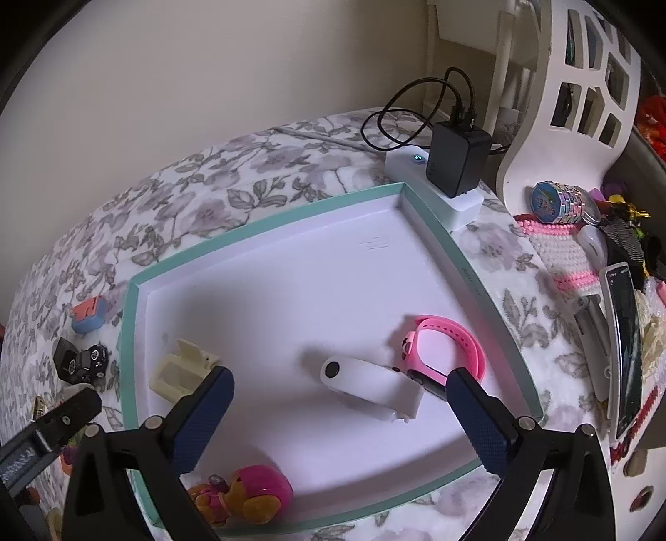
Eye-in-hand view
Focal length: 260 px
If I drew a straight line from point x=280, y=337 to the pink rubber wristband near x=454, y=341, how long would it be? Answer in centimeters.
~13.1 centimeters

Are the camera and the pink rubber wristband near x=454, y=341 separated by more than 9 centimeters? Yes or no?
yes

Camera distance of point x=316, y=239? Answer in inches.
The camera is 9.1 inches from point x=316, y=239.

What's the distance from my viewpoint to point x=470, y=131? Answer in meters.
About 0.160 meters from the camera.

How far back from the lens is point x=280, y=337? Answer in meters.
0.189 meters.

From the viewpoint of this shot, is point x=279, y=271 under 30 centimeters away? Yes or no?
yes

